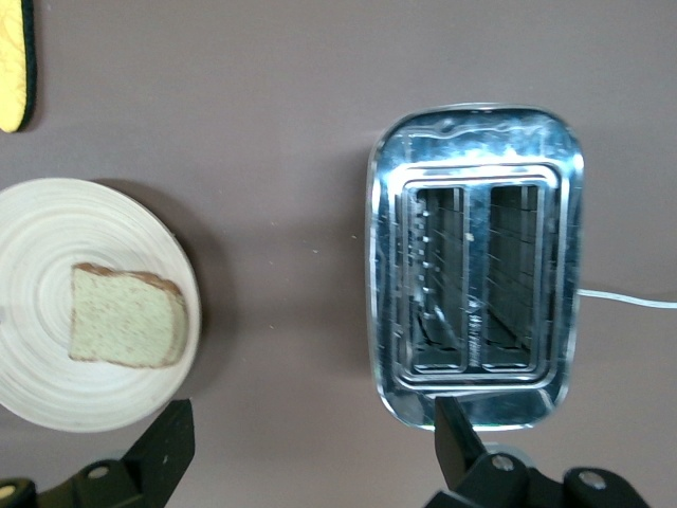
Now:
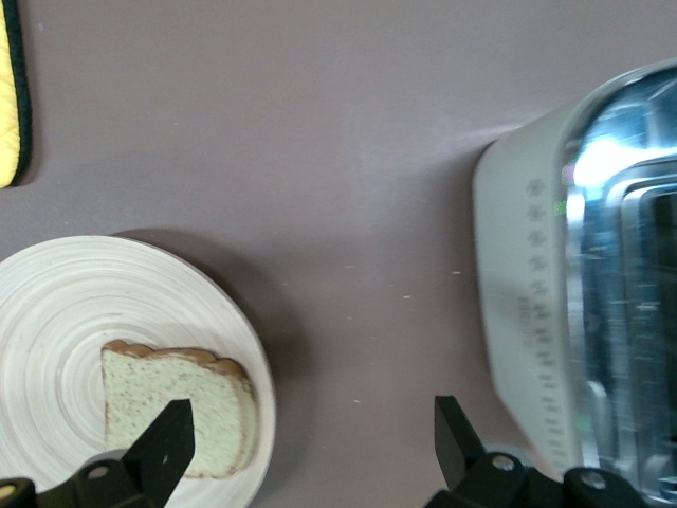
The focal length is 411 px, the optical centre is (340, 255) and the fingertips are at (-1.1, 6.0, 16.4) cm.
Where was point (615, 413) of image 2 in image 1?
[389, 321]
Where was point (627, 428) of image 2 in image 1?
[396, 331]
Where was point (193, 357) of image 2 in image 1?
[141, 276]
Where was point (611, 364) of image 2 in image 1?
[390, 290]
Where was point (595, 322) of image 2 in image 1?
[381, 262]
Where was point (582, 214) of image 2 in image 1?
[379, 194]
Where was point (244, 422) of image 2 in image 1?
[176, 326]
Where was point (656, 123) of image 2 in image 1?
[422, 144]
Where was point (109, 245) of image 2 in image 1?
[84, 187]
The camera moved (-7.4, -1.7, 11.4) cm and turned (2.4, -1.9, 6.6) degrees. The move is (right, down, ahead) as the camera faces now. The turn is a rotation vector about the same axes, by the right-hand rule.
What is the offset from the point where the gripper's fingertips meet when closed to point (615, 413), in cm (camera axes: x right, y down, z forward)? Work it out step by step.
Match in image 1: (389, 321)
Lens distortion: small
Corrected for the turn = (389, 321) rotated by (-2.4, 1.9, -6.6) degrees = (412, 332)
Shift in x = 412 - 615 = -203 px
Pixels from centre = 412 - 340 = 72 px
Depth = (focal length · move right - pixels from centre · move ahead) / shift = (411 · (-7.4) - 72 · 11.4) / (-203) = (-3041.4 - 820.8) / (-203) = -3862.2 / (-203) = 19.0 cm
Right of the camera ≈ 12.9 cm
Down from the camera ≈ 7.4 cm
Offset = (right, down, depth) - fingertips = (12.9, 7.4, 19.0) - (-1.1, 6.0, 16.4) = (14.0, 1.4, 2.6) cm
Would the fingertips close on that exact spot? no
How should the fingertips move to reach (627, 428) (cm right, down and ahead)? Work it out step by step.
Match in image 1: (396, 331)
Lens distortion: small
Corrected for the turn = (396, 331) rotated by (-2.4, 1.9, -6.6) degrees = (420, 342)
Shift in x = 420 - 627 = -207 px
Pixels from centre = 420 - 340 = 80 px
Depth = (focal length · move right - pixels from centre · move ahead) / shift = (411 · (-7.4) - 80 · 11.4) / (-207) = (-3041.4 - 912) / (-207) = -3953.4 / (-207) = 19.1 cm
Right of the camera ≈ 13.5 cm
Down from the camera ≈ 8.1 cm
Offset = (right, down, depth) - fingertips = (13.5, 8.1, 19.1) - (-1.1, 6.0, 16.4) = (14.6, 2.1, 2.7) cm
Would the fingertips close on that exact spot? no
